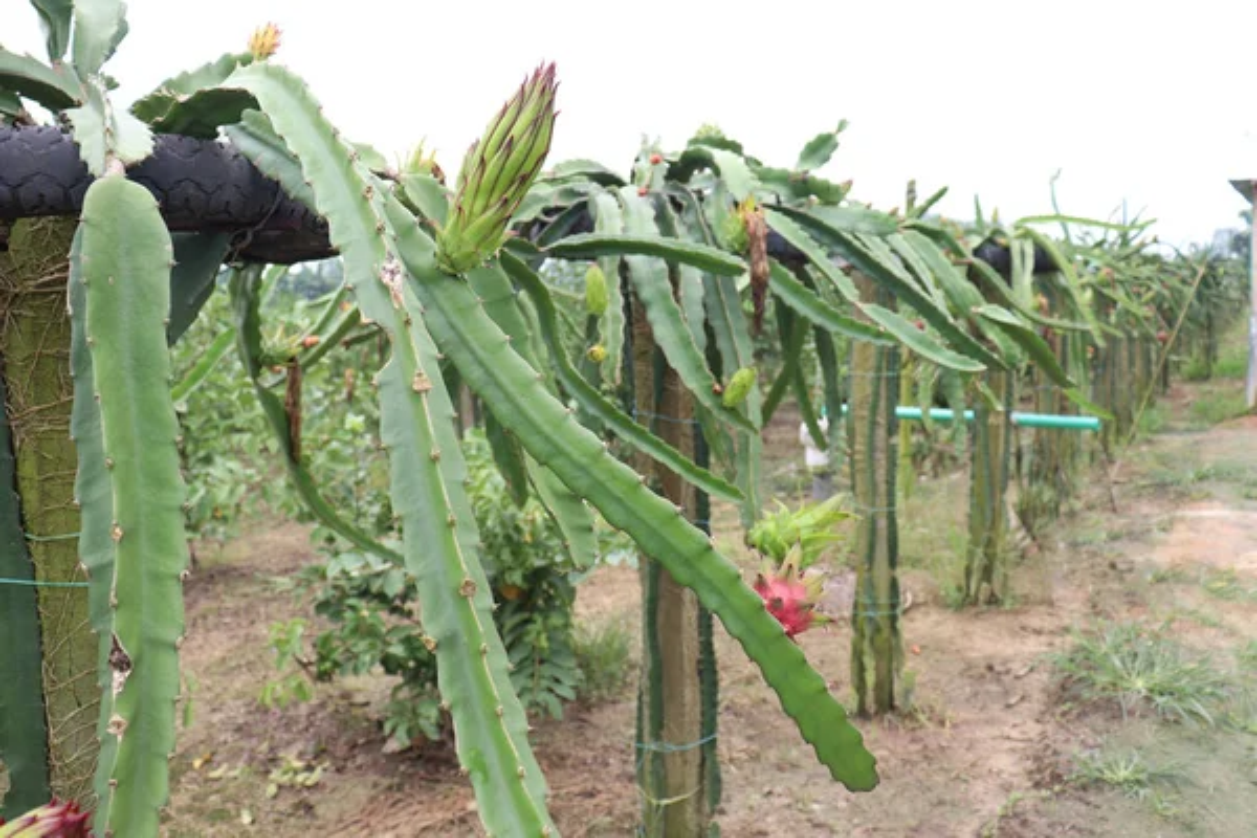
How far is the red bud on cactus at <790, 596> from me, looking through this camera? Roughly 4.9 feet from the viewpoint.
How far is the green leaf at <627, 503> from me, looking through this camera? Roughly 3.9 feet from the viewpoint.
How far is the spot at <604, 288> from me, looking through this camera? Roughly 5.5 feet from the viewpoint.
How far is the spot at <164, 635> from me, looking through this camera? Roughly 3.5 feet from the viewpoint.
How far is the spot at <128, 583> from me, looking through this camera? Roughly 3.5 feet from the viewpoint.
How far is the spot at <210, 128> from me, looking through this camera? Roughly 4.3 feet from the viewpoint.
